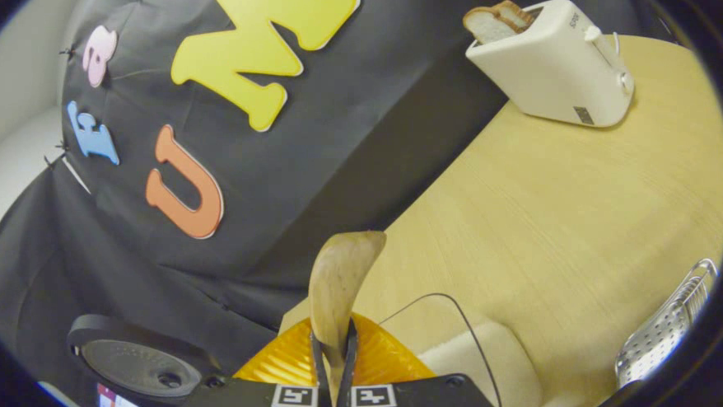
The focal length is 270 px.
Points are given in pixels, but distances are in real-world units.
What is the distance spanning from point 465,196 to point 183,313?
41.25 inches

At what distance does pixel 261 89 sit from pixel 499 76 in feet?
1.40

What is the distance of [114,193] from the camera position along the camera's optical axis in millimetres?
704

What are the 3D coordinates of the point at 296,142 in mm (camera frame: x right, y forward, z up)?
(-127, 522, 142)

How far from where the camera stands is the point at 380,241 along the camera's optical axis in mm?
122

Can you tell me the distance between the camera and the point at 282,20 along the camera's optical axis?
0.37m

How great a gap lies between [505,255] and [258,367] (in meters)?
0.32

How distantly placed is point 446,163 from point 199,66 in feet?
1.92

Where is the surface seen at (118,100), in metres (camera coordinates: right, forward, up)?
(-0.719, 0.505, 0.376)

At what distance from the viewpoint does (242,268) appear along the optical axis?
2.510ft

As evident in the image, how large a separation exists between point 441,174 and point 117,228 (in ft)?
3.72

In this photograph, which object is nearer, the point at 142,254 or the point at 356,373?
the point at 356,373

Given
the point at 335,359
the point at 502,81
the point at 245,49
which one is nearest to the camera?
the point at 335,359

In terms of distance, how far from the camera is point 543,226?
28.5cm

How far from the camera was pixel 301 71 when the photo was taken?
43.3 centimetres

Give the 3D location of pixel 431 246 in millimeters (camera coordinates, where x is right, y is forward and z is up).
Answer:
(123, 455, -83)

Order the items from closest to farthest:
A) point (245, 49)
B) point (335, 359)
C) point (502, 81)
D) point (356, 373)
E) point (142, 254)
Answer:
point (356, 373) < point (335, 359) < point (502, 81) < point (245, 49) < point (142, 254)

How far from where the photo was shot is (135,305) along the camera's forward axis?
0.70m

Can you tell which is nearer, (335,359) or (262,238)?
(335,359)

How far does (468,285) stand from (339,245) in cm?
28.5

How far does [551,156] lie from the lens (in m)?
0.33

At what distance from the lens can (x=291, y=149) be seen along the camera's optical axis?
0.53 metres

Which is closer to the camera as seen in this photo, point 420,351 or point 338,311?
point 338,311
